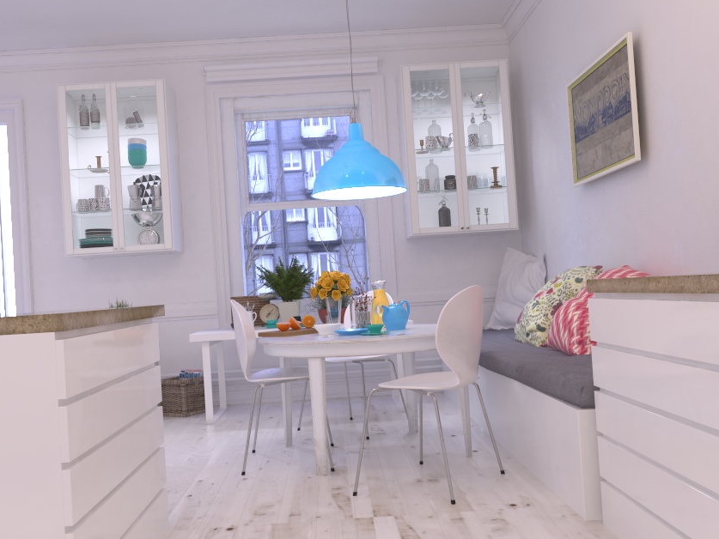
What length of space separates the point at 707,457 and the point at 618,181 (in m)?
2.51

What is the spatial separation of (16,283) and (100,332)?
4.41 meters

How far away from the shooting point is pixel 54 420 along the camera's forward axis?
6.07ft

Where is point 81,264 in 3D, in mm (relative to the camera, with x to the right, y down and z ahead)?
(-2242, -38, 6076)

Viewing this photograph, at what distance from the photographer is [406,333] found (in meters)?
3.68

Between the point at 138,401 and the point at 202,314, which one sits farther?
the point at 202,314

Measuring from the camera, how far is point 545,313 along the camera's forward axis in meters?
4.20

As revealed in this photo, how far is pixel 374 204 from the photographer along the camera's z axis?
622 centimetres

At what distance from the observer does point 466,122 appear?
230 inches

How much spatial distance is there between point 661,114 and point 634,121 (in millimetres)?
168

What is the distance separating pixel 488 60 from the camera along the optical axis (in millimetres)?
5862

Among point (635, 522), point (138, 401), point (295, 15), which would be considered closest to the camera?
point (635, 522)

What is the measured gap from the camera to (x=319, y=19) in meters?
5.81

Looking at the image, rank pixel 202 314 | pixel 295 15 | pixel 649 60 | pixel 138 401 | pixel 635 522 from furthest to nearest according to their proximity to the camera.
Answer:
1. pixel 202 314
2. pixel 295 15
3. pixel 649 60
4. pixel 138 401
5. pixel 635 522

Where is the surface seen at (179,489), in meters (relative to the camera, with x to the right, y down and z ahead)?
(-0.81, 1.00, 3.42)

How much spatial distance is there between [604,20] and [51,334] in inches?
138

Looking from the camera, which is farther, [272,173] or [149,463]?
[272,173]

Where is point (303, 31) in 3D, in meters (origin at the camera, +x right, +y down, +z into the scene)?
(-0.45, -1.90, 6.05)

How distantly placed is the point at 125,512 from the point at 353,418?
2845mm

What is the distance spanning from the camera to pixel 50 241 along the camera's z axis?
19.9 ft

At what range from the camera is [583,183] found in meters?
4.50

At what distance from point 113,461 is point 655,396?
5.13 ft

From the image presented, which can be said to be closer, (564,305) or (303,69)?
(564,305)
